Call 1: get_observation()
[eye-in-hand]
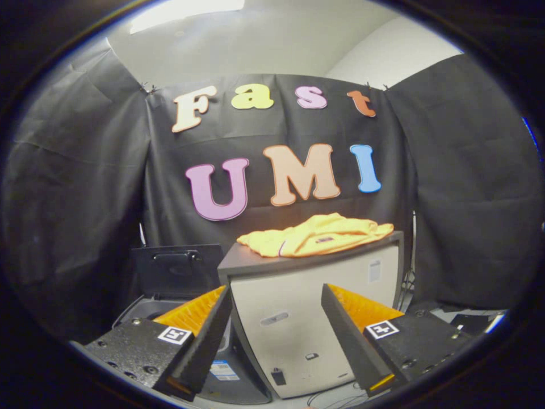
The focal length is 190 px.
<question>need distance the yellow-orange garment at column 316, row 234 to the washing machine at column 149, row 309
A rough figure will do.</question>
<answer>24 inches</answer>
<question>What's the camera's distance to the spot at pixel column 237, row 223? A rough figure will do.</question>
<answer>32 inches</answer>
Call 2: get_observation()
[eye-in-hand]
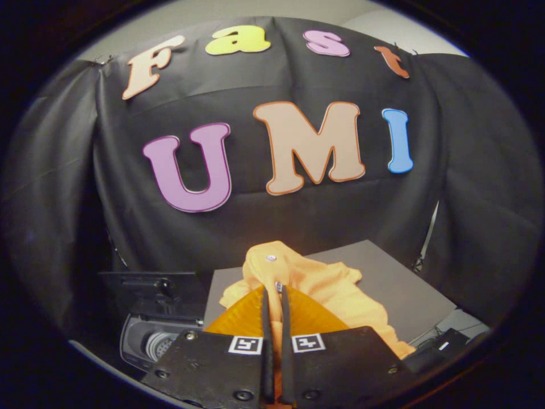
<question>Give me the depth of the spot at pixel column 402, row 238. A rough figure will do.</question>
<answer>27 inches</answer>
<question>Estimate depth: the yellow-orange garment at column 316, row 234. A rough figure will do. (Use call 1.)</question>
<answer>16 inches</answer>
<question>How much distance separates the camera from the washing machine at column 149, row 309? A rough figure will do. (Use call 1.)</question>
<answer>17 inches</answer>
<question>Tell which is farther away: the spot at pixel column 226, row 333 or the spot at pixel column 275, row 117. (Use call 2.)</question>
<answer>the spot at pixel column 275, row 117</answer>
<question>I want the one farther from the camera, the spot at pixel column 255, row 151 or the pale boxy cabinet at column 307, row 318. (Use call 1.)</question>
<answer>the spot at pixel column 255, row 151</answer>
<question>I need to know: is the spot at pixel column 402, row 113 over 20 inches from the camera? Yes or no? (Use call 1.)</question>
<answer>yes</answer>
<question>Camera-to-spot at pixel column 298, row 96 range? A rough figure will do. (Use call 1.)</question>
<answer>35 inches</answer>
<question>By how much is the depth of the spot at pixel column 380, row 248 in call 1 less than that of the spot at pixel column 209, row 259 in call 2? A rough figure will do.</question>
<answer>11 inches</answer>
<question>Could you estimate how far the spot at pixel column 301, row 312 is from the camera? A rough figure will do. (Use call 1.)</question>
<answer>12 inches</answer>
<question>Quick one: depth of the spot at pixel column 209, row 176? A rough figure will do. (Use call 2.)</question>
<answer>21 inches</answer>
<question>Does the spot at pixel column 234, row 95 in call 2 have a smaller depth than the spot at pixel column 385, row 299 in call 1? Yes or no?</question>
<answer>no</answer>
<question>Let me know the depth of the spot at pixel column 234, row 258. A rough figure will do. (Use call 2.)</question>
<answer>25 inches</answer>
